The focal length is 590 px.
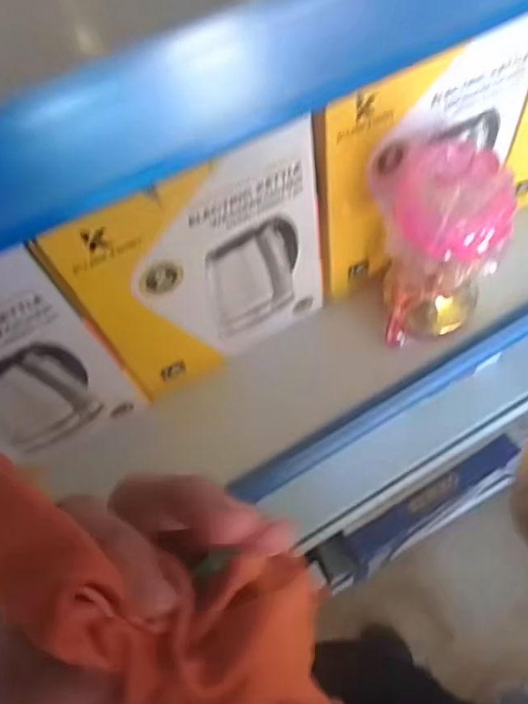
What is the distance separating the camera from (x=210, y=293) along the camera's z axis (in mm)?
491

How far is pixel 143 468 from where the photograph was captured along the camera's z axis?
0.824 m

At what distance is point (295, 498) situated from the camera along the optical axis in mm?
946

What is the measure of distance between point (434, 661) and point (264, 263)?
4.038 ft

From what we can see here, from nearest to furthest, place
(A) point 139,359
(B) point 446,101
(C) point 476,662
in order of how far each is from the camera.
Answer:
(B) point 446,101, (A) point 139,359, (C) point 476,662

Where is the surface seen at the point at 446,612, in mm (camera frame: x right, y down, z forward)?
(442, 630, 1349)

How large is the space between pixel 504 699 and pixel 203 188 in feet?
4.383

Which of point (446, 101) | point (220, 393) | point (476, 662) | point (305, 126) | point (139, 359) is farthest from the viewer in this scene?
point (476, 662)

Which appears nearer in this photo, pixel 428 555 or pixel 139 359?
pixel 139 359

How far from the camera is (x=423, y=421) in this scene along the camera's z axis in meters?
0.955

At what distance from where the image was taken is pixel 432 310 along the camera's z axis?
57.5 centimetres

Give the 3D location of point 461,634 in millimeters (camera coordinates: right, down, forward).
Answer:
(470, 673, 1321)

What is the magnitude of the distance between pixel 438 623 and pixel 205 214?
1.280 metres

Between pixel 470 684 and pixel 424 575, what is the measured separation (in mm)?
261

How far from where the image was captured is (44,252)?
1.266 feet

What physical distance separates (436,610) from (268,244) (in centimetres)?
120.6

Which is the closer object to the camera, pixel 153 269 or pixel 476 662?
pixel 153 269

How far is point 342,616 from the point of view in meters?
1.421

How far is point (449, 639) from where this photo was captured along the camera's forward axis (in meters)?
1.331

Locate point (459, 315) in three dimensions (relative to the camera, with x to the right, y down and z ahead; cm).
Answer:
(19.1, -3.6, 56.7)

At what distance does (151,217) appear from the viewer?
0.403 meters

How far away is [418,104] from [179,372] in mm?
304

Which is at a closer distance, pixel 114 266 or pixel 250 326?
pixel 114 266
